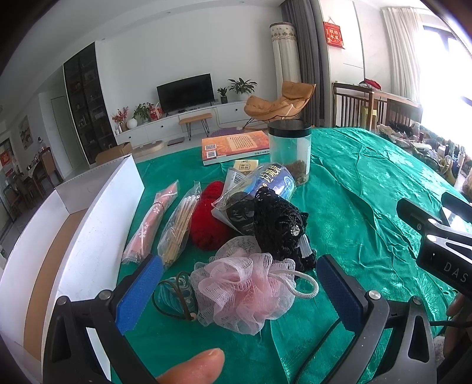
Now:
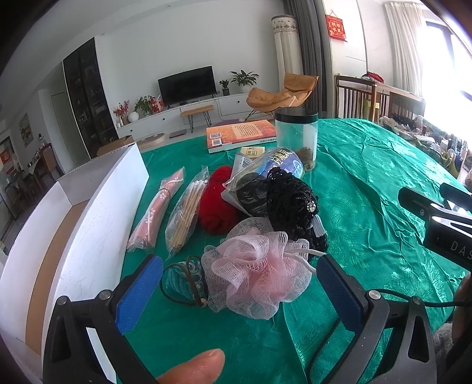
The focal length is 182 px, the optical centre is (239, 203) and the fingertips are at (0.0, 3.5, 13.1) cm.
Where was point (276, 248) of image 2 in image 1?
[261, 269]
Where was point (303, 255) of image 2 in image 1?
[288, 276]
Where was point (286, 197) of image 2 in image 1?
[272, 220]
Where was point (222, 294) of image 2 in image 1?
[210, 309]
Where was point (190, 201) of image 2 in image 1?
[182, 218]
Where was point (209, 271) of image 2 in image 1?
[197, 289]
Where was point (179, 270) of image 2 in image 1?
[169, 286]
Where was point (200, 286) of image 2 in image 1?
[190, 301]
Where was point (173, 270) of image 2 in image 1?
[164, 286]
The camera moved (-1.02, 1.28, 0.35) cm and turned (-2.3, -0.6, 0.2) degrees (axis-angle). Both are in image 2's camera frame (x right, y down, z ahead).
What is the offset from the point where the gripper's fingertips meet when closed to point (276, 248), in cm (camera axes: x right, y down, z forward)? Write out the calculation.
In image 1: (261, 269)
Lens distortion: too large to triangulate
Depth ≈ 13.9 cm
Right of the camera ≈ 3.0 cm
Down from the camera ≈ 3.6 cm
From the fingertips = (right, down, depth) - fingertips = (3.0, 3.6, 13.9) - (0.0, 3.5, 13.1) = (3.0, 0.1, 0.8) cm
Between the fingers? maybe
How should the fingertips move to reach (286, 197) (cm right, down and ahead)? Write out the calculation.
In image 1: (272, 220)
Lens distortion: small
With the camera's turn undone = (272, 220) rotated by (2.3, 0.6, -0.2) degrees = (274, 213)
Shift in y = 213 - 197 = 16 px
Pixels from centre = 213 - 203 = 10 px
Depth = (focal length × move down - pixels from centre × move ahead) / shift = (182 × 1.28 - 10 × 0.35) / 16 = (232.96 - 3.5) / 16 = 229.46 / 16 = 14.3 cm
Right of the camera ≈ 3.9 cm
Down from the camera ≈ -0.5 cm
From the fingertips = (right, down, depth) - fingertips = (3.9, -0.5, 14.3) - (0.0, 3.5, 13.1) = (3.9, -4.0, 1.2) cm
Between the fingers? no
